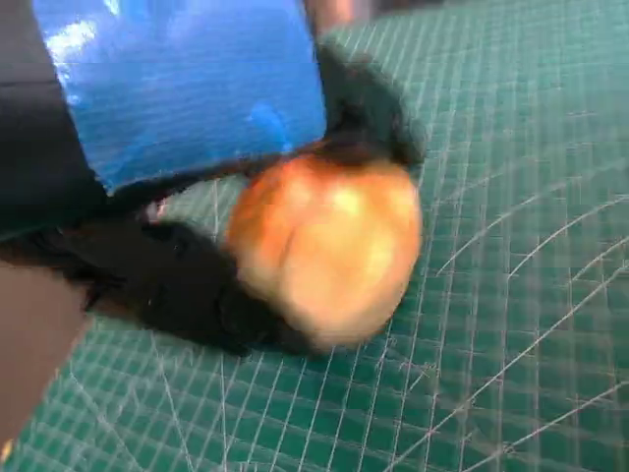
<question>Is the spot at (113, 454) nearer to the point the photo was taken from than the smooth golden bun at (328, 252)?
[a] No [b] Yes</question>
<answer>a</answer>
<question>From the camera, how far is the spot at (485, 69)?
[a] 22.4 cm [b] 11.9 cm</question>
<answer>a</answer>
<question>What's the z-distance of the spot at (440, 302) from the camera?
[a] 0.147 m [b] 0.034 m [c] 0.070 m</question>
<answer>a</answer>
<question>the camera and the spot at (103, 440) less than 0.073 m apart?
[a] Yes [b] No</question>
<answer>b</answer>
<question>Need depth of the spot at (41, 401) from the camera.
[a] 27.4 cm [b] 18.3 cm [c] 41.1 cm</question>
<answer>b</answer>
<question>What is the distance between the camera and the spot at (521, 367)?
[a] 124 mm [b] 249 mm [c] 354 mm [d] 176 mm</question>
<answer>a</answer>
